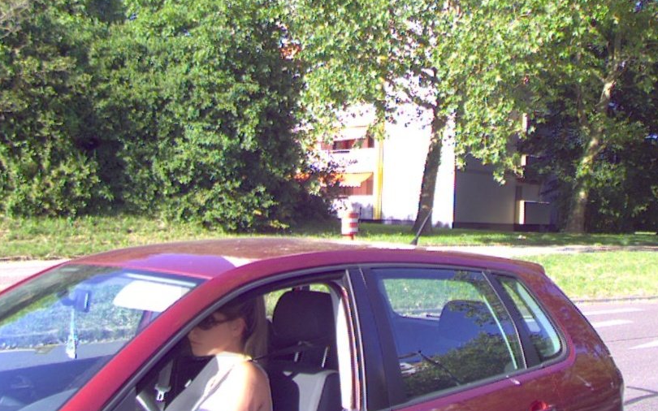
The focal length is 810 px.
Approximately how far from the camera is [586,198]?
36.4 m

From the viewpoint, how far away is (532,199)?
167 feet

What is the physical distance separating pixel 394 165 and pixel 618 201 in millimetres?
13364

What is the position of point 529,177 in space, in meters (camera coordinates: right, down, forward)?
(10.57, -1.43, 43.73)

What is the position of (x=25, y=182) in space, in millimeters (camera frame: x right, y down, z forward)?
(-7496, -544, 19466)

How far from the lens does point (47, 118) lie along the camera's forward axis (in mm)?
20181

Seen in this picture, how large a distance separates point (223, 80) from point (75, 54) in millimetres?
4384

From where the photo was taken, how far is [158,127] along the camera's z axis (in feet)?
72.7

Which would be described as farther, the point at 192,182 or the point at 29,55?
the point at 192,182

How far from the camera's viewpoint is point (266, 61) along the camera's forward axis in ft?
76.9

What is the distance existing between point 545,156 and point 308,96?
81.0 feet

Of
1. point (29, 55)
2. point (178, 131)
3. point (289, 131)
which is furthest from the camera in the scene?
point (289, 131)

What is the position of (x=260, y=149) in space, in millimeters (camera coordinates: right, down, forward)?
(-2065, -1611, 23791)

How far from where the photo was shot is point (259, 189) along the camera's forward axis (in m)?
24.3

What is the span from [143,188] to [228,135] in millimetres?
2734

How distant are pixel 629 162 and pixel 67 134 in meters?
28.4

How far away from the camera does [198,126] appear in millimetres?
21812

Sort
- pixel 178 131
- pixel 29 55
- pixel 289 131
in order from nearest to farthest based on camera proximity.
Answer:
pixel 29 55, pixel 178 131, pixel 289 131

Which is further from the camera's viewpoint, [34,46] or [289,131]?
[289,131]

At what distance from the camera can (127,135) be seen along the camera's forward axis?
22010 millimetres

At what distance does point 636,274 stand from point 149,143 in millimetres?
12961

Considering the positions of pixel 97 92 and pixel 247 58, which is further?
pixel 247 58

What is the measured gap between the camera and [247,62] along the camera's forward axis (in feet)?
76.3
